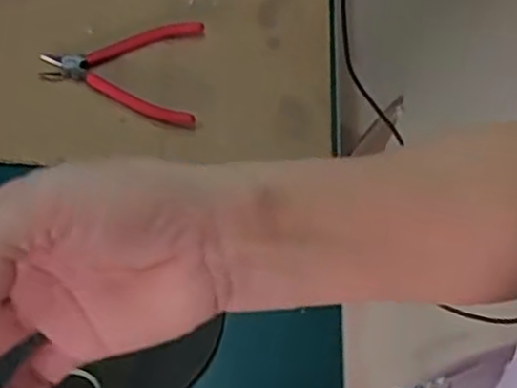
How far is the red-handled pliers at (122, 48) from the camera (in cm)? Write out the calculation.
Opposite edges: (39, 55), (196, 125)
Physical size across the line of sight ≈ 16.0 cm
Size in pixels = √((196 − 39)² + (125 − 55)²) = 172 px
Focal length ≈ 750 px
Depth = focal length × physical size / size in pixels = 750 × 16.0 / 172 = 69.8 cm
